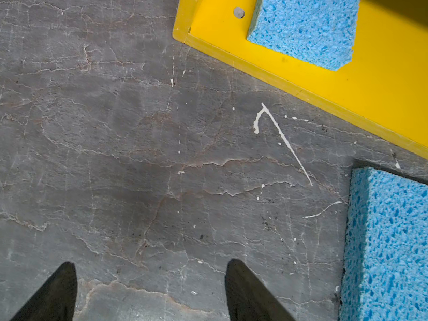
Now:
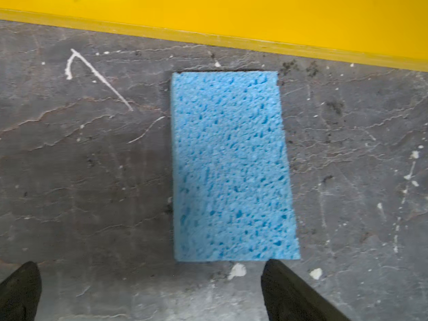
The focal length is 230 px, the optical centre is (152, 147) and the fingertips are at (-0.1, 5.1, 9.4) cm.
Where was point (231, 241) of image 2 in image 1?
out of view
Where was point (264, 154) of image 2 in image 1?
out of view
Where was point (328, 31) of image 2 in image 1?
out of view
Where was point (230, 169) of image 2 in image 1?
[413, 284]
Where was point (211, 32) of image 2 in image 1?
[409, 137]
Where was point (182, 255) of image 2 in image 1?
out of view
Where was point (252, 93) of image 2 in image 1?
out of view
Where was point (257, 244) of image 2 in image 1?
out of view
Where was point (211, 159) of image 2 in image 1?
[397, 268]
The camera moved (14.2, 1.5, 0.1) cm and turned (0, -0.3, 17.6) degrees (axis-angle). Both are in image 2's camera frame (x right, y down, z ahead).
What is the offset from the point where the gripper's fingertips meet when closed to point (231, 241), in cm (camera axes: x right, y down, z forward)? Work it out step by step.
Match in image 1: out of view, so can't triangulate
Estimated depth ≈ 14.2 cm
Right of the camera ≈ 4.9 cm
Down from the camera ≈ 5.4 cm
Offset = (right, down, depth) - fingertips = (4.9, 5.4, 14.2) - (-0.1, 5.1, 9.4) = (5.0, 0.3, 4.8) cm
Would closing now pinch that exact spot? no
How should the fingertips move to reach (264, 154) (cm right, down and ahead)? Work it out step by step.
Match in image 1: out of view, so can't triangulate
Estimated depth ≈ 15.2 cm
Right of the camera = (x - centre x) × depth / focal length = (264 - 152) × 15.2 / 230 = 7.4 cm
Down from the camera = (y - centre y) × depth / focal length = (154 - 147) × 15.2 / 230 = 0.5 cm
Offset = (right, down, depth) - fingertips = (7.4, 0.5, 15.2) - (-0.1, 5.1, 9.4) = (7.5, -4.6, 5.8) cm
Would closing now pinch that exact spot? no
